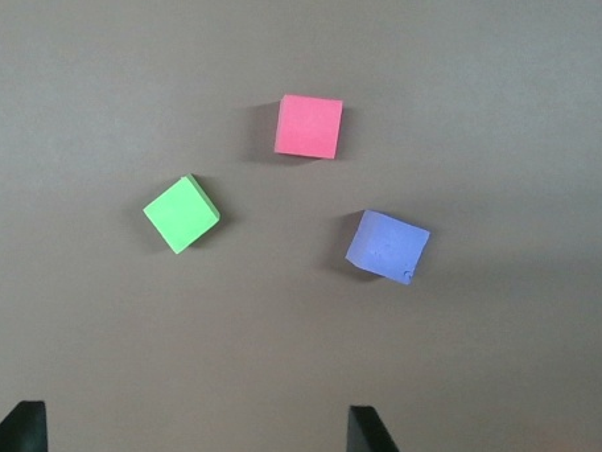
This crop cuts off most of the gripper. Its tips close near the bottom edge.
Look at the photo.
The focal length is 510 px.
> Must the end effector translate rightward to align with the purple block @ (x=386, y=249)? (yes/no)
yes
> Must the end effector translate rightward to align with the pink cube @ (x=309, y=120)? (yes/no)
yes
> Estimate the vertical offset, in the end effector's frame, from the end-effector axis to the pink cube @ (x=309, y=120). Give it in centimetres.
up: 15.1 centimetres
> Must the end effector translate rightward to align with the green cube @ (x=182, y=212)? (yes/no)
no
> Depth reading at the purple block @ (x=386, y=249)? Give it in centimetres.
54.5 centimetres
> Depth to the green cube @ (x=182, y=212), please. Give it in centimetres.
54.6 centimetres
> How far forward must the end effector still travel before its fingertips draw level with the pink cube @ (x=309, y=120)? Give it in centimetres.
38.0 centimetres
